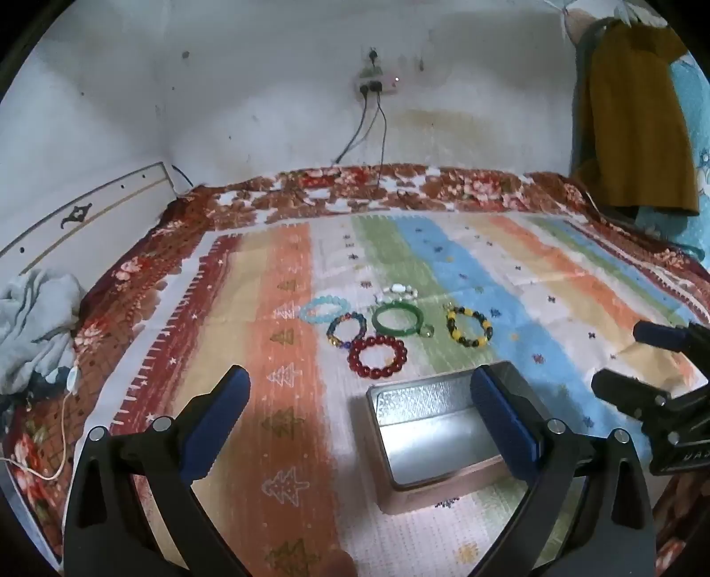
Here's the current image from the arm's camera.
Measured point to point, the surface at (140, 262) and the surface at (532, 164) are 67.3 inches apart.
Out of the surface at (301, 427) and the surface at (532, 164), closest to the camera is the surface at (301, 427).
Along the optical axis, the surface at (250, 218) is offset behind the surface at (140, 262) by 9.8 inches.
